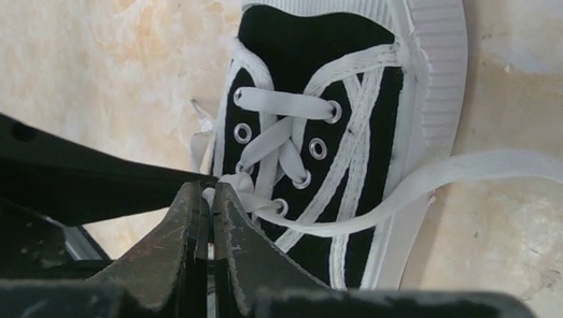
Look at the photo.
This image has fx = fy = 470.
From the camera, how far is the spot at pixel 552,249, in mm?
~178 millimeters.
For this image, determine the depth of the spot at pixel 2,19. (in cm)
~53.0 centimeters.
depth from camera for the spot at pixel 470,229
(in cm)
~19.6 centimeters.
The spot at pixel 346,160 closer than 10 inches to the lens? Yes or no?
Yes.
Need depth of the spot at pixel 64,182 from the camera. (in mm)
~160 millimeters.
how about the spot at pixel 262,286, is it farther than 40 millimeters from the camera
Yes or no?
Yes.
